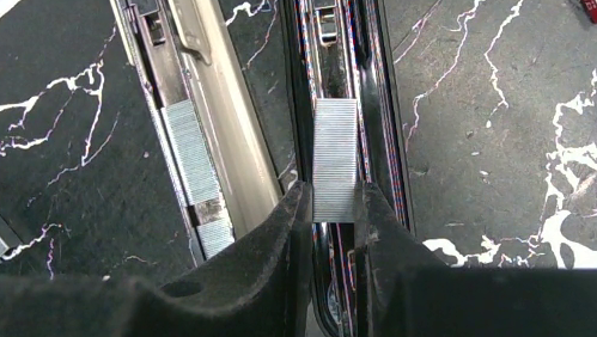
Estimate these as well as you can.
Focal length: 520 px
- What's the depth to the point at (x=168, y=277)? A rough figure will do. Tell me briefly.
- Estimated at 21 centimetres.
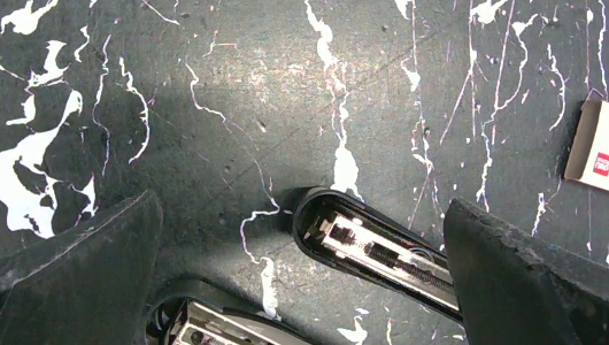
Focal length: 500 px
- What's the depth to the point at (x=322, y=219)? A rough figure will do. Tell me briefly.
- Estimated at 19 centimetres.
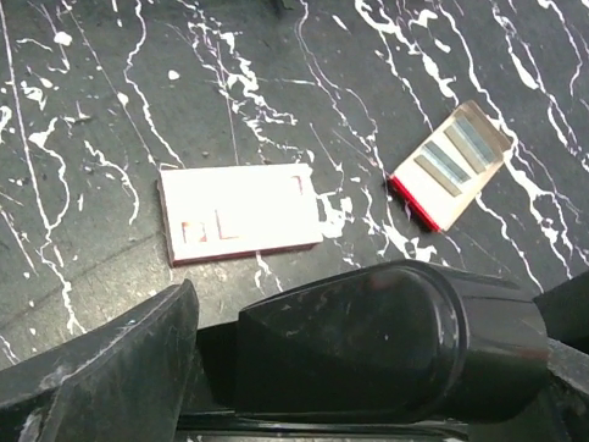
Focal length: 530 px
- What's the depth to the point at (x=166, y=11)? A rough figure will do. Tell me briefly.
- Estimated at 26 centimetres.
